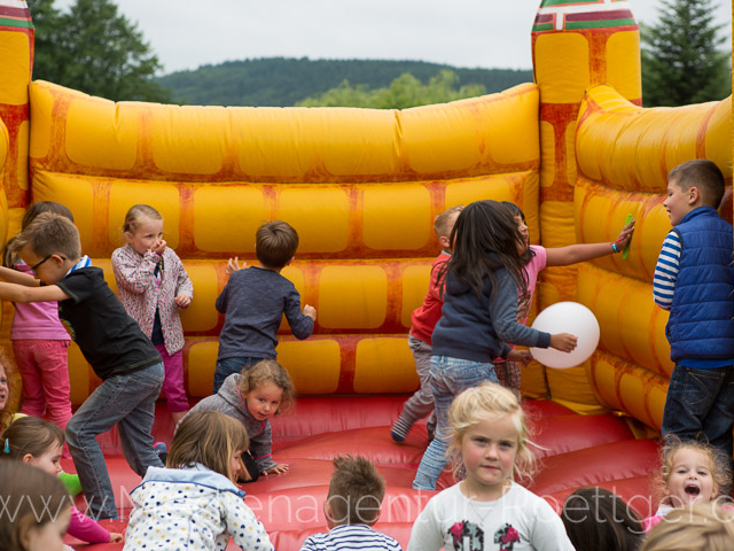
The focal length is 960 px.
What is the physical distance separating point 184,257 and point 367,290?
2.96ft

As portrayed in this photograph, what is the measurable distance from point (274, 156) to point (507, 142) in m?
1.14

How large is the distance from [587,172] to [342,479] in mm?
2619

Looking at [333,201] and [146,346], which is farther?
[333,201]

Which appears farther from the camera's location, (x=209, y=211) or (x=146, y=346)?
(x=209, y=211)

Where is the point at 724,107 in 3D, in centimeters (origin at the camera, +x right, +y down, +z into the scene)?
(122, -58, 328)

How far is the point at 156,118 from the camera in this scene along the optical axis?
461 cm

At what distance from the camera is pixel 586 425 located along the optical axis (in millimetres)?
4313

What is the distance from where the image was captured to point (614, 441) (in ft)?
13.8

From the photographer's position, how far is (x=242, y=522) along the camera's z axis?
244 centimetres

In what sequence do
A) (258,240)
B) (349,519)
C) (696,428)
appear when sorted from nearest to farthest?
(349,519)
(696,428)
(258,240)

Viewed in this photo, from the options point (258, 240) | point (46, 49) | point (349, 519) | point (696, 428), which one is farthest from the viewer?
point (46, 49)

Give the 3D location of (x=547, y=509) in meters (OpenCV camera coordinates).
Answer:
(0.41, 0.53, 2.17)

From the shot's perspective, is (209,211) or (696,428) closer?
(696,428)

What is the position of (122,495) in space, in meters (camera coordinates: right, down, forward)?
(-0.91, 0.82, 3.58)

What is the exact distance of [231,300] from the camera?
415cm

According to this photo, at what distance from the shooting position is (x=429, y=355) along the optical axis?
162 inches

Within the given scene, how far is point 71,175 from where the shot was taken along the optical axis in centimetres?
455

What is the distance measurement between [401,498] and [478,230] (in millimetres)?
957

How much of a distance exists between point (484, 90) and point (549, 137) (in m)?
36.0

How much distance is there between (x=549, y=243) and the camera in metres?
4.81

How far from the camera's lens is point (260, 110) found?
15.6ft

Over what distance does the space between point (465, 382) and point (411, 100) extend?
36607 millimetres
